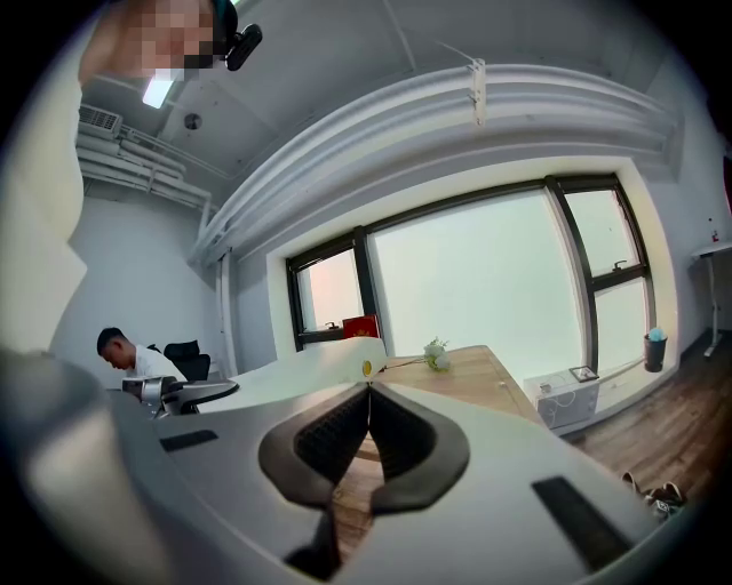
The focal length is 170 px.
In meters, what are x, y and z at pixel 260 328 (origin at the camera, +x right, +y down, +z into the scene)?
(-1.118, 0.343, 1.610)

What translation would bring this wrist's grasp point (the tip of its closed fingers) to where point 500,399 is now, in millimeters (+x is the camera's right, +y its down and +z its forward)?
(344, 212, 229)

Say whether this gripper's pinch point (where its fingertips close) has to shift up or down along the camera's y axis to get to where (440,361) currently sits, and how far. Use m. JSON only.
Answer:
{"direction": "down", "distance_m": 0.204}

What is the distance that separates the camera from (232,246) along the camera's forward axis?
1597mm

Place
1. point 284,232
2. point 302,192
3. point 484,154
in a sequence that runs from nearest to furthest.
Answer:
point 484,154 → point 302,192 → point 284,232

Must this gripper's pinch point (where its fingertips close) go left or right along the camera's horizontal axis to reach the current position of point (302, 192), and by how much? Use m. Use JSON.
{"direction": "left", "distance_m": 0.524}

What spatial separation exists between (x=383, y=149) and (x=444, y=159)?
418 mm

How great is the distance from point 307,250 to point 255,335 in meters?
1.071

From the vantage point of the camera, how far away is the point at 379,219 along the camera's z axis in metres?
1.416

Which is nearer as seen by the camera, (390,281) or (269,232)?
(390,281)

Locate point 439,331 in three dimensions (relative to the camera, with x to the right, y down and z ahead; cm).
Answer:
(55.1, 27.9, 125.1)

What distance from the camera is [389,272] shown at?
4.712 ft

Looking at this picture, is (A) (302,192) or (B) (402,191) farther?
(A) (302,192)

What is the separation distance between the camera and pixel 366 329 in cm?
80.1

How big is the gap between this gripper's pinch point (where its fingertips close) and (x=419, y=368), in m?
0.701

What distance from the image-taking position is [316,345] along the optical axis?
1.680 metres

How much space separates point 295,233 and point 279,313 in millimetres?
798

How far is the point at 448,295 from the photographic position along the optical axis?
4.041 ft

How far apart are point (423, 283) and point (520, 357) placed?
0.937 metres

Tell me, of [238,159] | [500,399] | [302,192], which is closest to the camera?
[500,399]

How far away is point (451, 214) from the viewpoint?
122.7cm

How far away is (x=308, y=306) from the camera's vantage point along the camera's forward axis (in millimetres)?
1788

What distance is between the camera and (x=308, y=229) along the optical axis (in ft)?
4.539

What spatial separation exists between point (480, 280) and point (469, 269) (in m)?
0.119

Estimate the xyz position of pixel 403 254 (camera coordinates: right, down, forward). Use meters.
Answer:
(0.292, -0.342, 1.389)

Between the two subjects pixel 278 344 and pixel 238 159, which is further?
pixel 238 159

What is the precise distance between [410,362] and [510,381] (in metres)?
0.476
